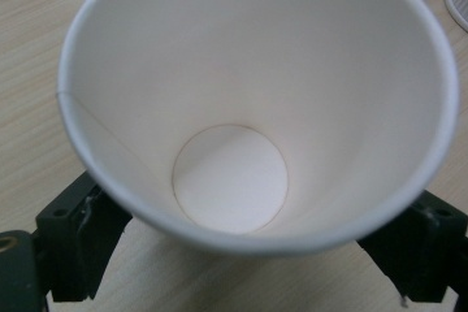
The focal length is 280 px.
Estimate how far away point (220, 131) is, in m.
0.14
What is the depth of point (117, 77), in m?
0.08
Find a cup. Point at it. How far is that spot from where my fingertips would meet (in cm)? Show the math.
Where the fingertips would meet: pixel (229, 174), depth ≈ 11.4 cm
Cup: pixel (259, 111), depth ≈ 12.3 cm
Ahead = object depth − fingertip depth = 12.3 − 11.4 = 0.9 cm
Right of the fingertips ≈ 1.4 cm
Down from the fingertips ≈ -2.7 cm
Straight-line distance = √(ahead² + right² + down²) = √(0.9² + 1.4² + (-2.7)²) = 3.2 cm
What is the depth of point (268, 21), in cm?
8.5
